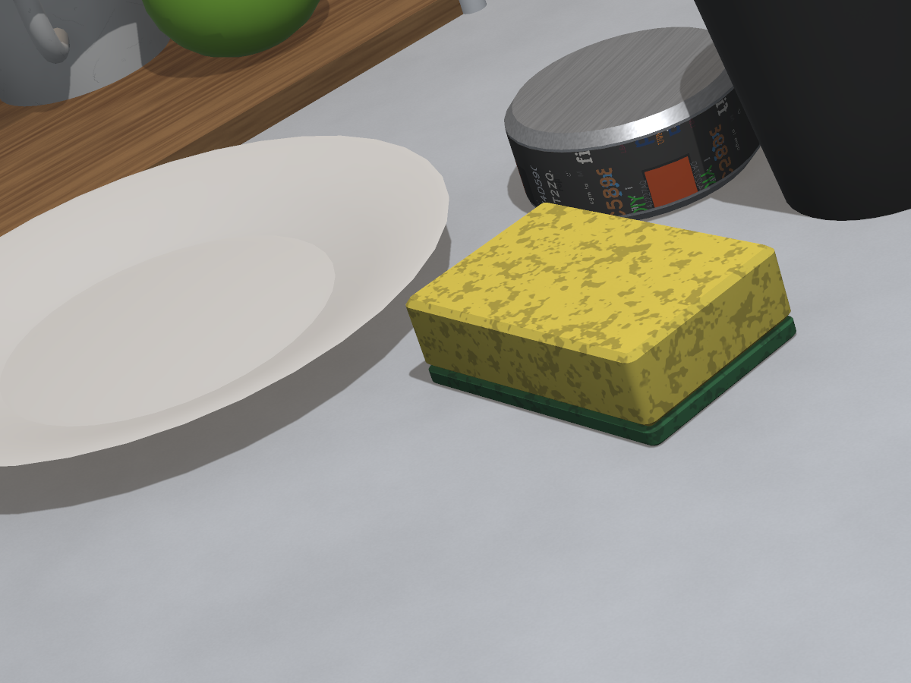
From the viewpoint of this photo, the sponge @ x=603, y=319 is 68.3 cm away.
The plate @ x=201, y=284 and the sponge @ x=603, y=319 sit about 21.4 cm from each other.
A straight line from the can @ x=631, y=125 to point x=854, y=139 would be 8.1 cm long.
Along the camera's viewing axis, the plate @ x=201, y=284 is 85.1 cm out.
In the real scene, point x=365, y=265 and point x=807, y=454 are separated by 21.4 cm, point to point.
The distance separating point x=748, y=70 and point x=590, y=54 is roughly 11.7 cm.
